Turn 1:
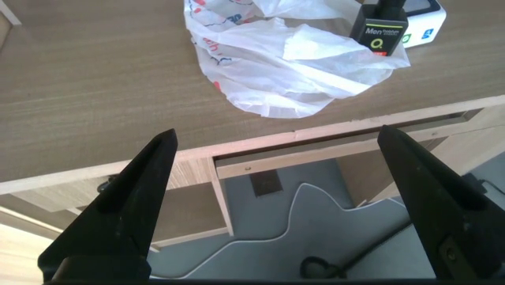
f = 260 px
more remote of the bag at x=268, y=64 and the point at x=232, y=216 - The point at x=232, y=216.
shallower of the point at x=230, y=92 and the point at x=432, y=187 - The point at x=432, y=187.
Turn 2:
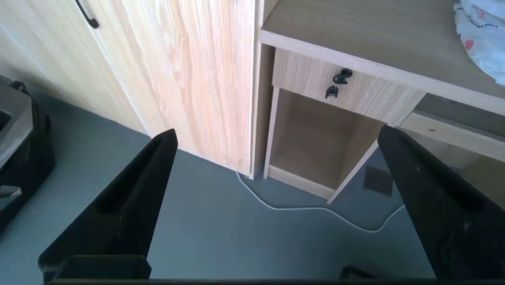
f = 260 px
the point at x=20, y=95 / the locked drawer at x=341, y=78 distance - 119.5 centimeters.
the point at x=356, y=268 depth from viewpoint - 94.3 centimeters.
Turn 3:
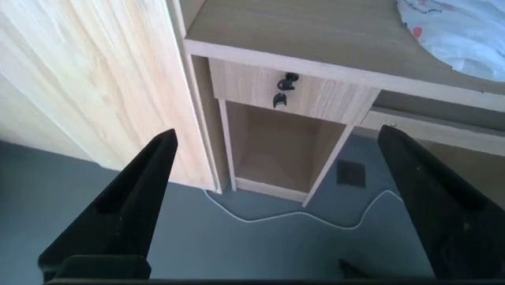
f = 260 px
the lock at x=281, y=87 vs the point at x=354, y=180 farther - The point at x=354, y=180.
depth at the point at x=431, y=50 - 37.8 centimeters.
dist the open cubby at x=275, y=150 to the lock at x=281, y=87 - 53.9 centimeters.
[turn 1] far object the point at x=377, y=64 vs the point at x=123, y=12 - The point at x=123, y=12.
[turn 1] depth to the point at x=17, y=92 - 37.6 centimeters.
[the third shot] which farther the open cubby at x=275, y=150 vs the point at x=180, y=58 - The open cubby at x=275, y=150.
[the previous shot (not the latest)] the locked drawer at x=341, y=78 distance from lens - 48.0 centimeters.
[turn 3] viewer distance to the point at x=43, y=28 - 42.6 centimeters.
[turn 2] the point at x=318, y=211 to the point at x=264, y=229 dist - 23.4 centimeters.
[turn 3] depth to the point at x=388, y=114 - 46.2 centimeters.
